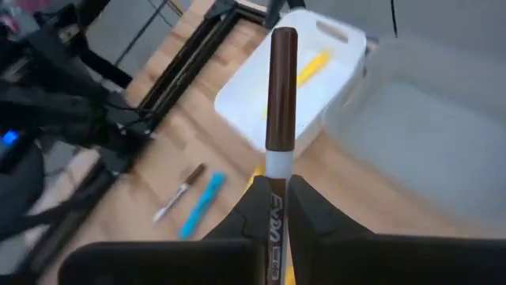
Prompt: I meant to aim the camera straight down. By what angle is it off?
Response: 33°

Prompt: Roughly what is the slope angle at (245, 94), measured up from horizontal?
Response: 87°

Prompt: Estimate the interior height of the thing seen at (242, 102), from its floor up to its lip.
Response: 0.074 m

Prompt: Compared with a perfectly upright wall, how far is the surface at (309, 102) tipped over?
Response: 88°

